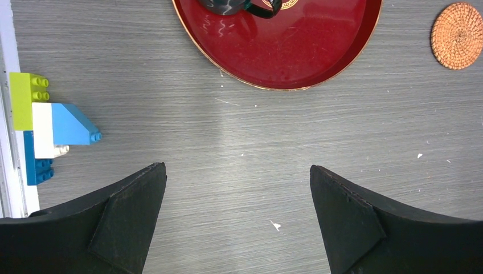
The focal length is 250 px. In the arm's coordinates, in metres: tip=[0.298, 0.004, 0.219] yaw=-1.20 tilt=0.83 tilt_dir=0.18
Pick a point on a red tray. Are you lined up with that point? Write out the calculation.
Red tray: pixel (284, 52)
Where the gripper would land if lowered vertically: (210, 142)
Error right in the image ≈ 0.107 m
Error up in the image ≈ 0.128 m
Image right, in the arm's axes = (cos(yaw), sin(yaw)) = (cos(-1.20), sin(-1.20)) = (0.362, -0.932)
Image up, in the arm's axes = (-sin(yaw), cos(yaw)) = (0.932, 0.362)
Move = error right · image right + error up · image up = 0.107 · (0.362, -0.932) + 0.128 · (0.932, 0.362) = (0.158, -0.053) m
Target = tip + move = (0.298, 0.004) + (0.158, -0.053) = (0.456, -0.049) m
Length of the move = √(0.158² + (-0.053)²) = 0.167 m
Lined up (within 0.02 m)? 0.167 ≥ 0.02, so no
